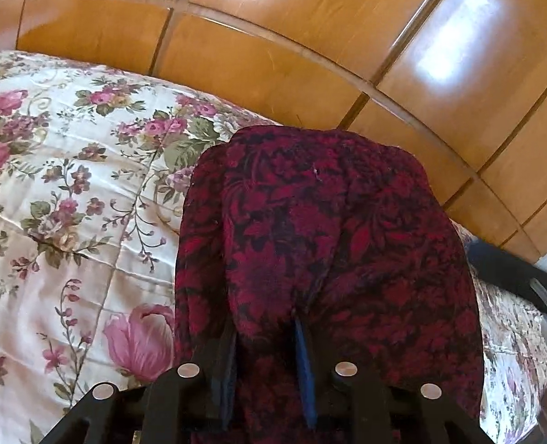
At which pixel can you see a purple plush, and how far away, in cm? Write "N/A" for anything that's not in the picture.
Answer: N/A
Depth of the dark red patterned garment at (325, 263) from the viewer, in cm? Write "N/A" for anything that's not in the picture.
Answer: 12.5 cm
